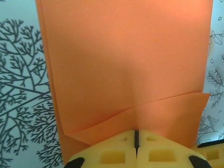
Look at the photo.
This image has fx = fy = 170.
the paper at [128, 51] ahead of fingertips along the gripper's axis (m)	0.009
